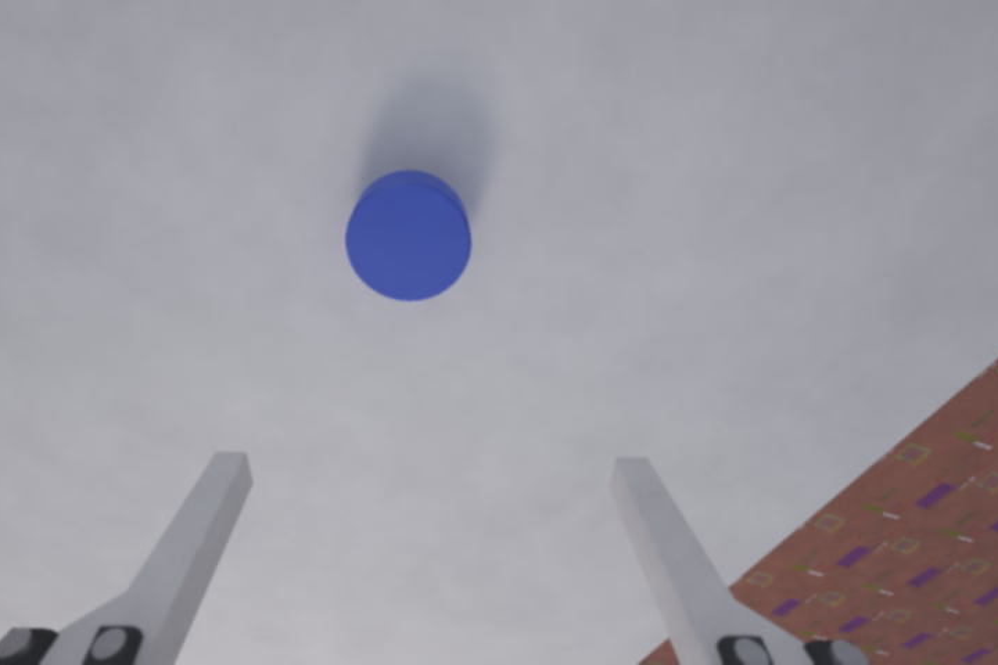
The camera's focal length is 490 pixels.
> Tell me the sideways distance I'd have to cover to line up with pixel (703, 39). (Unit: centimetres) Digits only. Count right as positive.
+10.8
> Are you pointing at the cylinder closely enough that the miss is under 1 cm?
no
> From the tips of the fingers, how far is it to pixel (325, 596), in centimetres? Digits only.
33.4
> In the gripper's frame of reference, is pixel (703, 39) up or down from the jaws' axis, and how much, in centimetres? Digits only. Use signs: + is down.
-9.6
